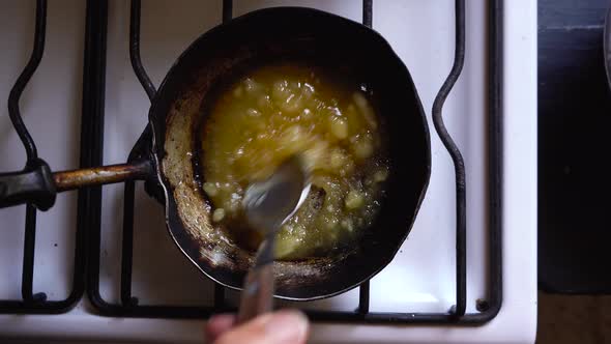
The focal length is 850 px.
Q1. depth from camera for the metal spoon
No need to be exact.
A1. About 23 inches from the camera.

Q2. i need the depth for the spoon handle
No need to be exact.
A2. Roughly 18 inches.

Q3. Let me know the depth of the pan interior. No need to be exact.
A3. About 24 inches from the camera.

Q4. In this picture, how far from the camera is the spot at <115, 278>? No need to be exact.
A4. Maybe 24 inches.

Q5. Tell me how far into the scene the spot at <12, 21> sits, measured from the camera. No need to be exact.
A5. The spot at <12, 21> sits about 25 inches away.

